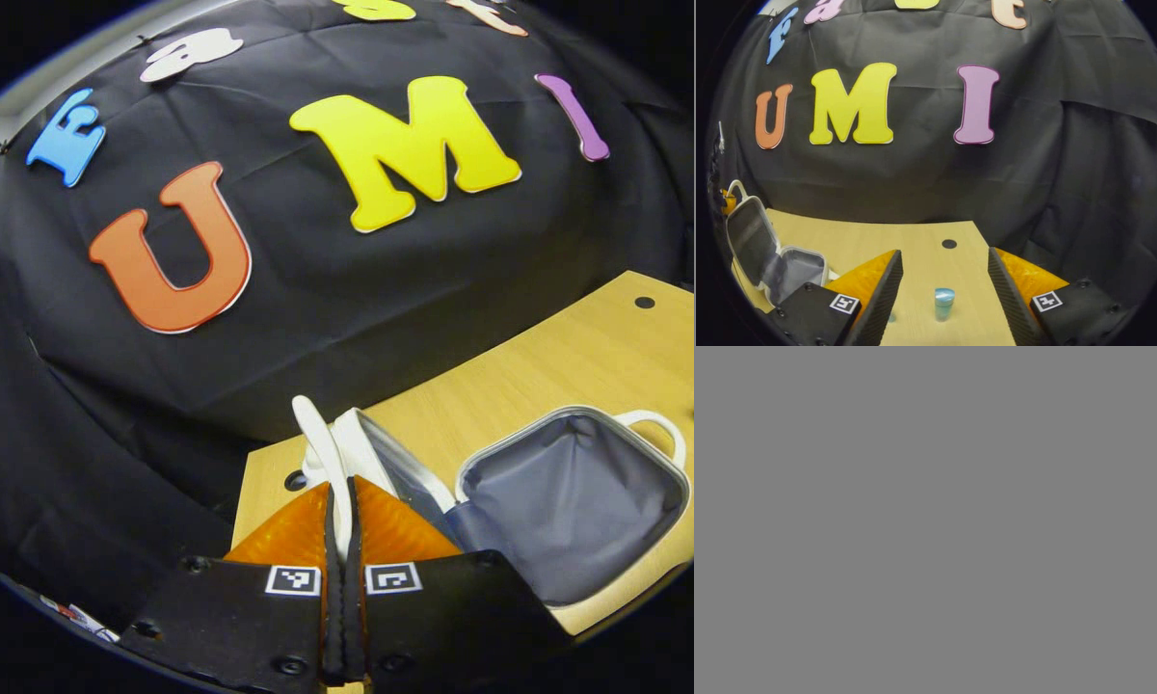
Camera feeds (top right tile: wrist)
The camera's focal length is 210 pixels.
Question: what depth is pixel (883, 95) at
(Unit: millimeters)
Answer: I'd say 647 millimeters.

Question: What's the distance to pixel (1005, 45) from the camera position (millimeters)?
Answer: About 635 millimeters.

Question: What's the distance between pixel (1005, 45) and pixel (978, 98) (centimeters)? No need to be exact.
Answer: The distance is about 31 centimeters.

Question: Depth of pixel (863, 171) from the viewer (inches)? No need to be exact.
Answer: Approximately 28 inches.

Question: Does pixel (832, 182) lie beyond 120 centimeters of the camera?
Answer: nope

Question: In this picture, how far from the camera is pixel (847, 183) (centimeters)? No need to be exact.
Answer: Close to 73 centimeters.

